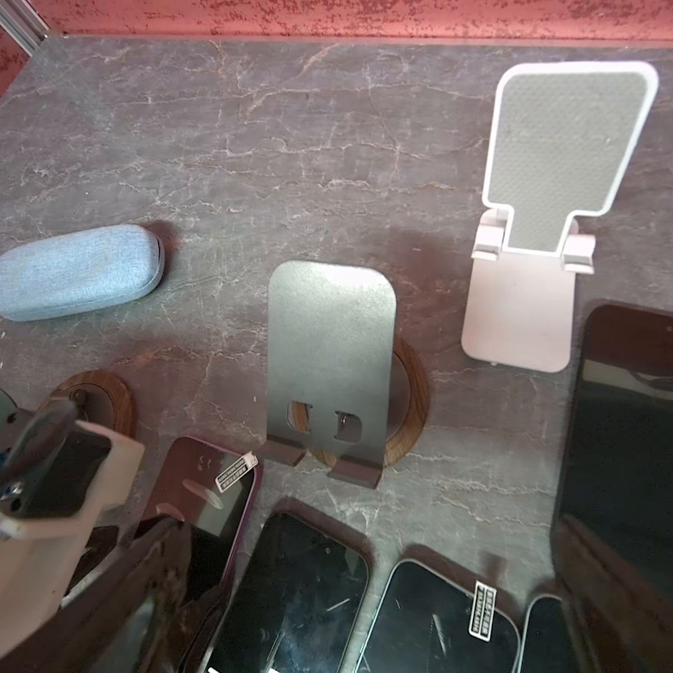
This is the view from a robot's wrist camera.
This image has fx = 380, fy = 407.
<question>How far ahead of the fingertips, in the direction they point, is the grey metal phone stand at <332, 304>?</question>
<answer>About 10.5 cm.</answer>
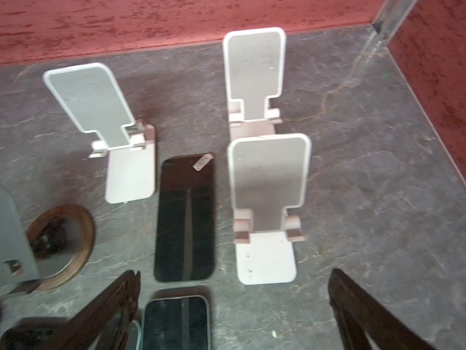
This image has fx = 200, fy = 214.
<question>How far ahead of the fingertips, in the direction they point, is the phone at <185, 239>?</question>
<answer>About 11.9 cm.</answer>
